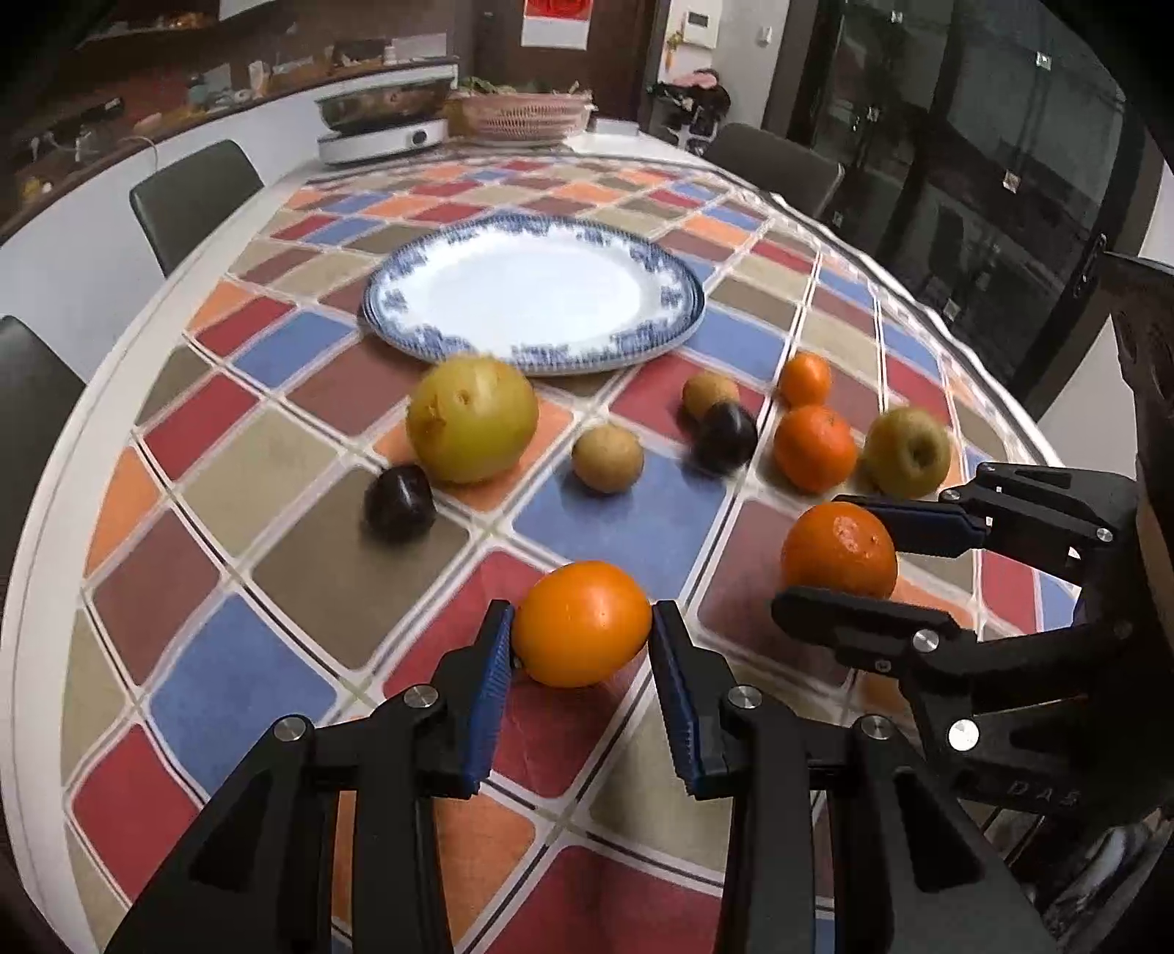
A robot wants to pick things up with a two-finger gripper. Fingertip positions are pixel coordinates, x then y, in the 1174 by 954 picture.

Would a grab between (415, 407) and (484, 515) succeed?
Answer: Yes

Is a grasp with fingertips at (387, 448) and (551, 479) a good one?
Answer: Yes

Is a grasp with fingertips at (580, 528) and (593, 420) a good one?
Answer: Yes

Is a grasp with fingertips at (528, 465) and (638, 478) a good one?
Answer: No

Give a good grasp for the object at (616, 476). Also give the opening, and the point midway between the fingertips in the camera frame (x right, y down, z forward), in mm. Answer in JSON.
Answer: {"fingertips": [[562, 492], [647, 458]], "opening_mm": 40, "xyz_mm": [9, -10, 176]}

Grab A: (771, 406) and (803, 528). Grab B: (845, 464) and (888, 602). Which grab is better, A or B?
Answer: A

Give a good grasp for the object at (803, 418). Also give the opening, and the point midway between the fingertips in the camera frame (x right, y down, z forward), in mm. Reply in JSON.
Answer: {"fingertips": [[774, 419], [827, 514]], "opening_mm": 57, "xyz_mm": [99, -16, 189]}

